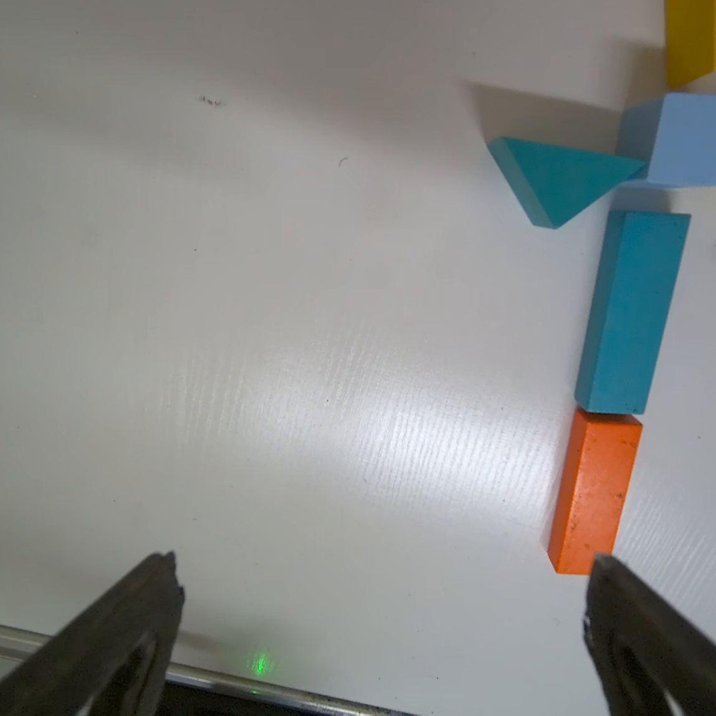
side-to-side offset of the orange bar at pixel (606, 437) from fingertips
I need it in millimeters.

112 mm right

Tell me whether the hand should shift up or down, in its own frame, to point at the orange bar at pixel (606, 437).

down

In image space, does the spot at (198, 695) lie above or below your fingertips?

below

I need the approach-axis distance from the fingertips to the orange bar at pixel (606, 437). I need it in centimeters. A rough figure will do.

11 cm

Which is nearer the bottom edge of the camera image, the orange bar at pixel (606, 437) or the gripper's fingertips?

the gripper's fingertips

